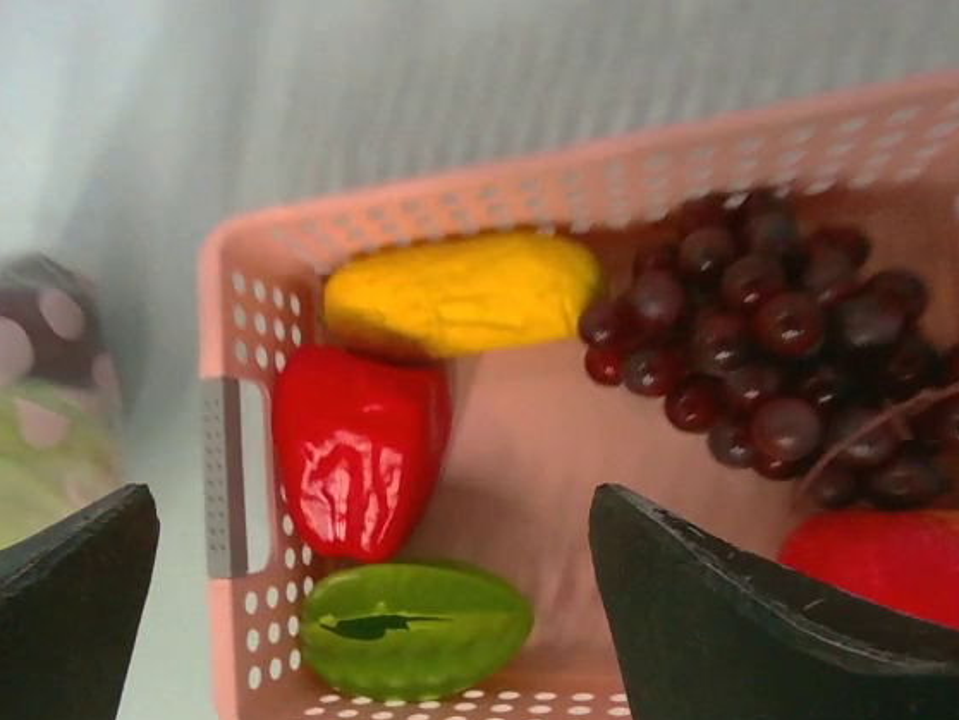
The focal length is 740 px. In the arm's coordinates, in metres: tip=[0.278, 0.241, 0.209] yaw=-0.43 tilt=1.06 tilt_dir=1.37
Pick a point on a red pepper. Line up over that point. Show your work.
Red pepper: pixel (361, 411)
Spot straight below the gripper: (542, 506)
Gap right in the picture ≈ -0.059 m
Gap up in the picture ≈ 0.037 m
Picture right, in the arm's axes = (cos(yaw), sin(yaw)) = (cos(-0.43), sin(-0.43)) = (0.909, -0.417)
Picture up, in the arm's axes = (-sin(yaw), cos(yaw)) = (0.417, 0.909)
Move = gap right * picture right + gap up * picture up = -0.059 * (0.909, -0.417) + 0.037 * (0.417, 0.909) = (-0.038, 0.058) m
Target = tip + move = (0.278, 0.241) + (-0.038, 0.058) = (0.240, 0.299) m
Length of the move = sqrt((-0.038)^2 + 0.058^2) = 0.069 m
Already lined up (within 0.02 m)? 0.069 >= 0.02, so no
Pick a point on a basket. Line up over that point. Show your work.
Basket: pixel (949, 158)
Spot straight below the gripper: (542, 506)
Gap right in the picture ≈ 0.152 m
Gap up in the picture ≈ 0.120 m
Picture right, in the arm's axes = (cos(yaw), sin(yaw)) = (cos(-0.43), sin(-0.43)) = (0.909, -0.417)
Picture up, in the arm's axes = (-sin(yaw), cos(yaw)) = (0.417, 0.909)
Move = gap right * picture right + gap up * picture up = 0.152 * (0.909, -0.417) + 0.120 * (0.417, 0.909) = (0.188, 0.046) m
Target = tip + move = (0.278, 0.241) + (0.188, 0.046) = (0.466, 0.287) m
Length of the move = sqrt(0.188^2 + 0.046^2) = 0.194 m
Already lined up (within 0.02 m)? 0.194 >= 0.02, so no
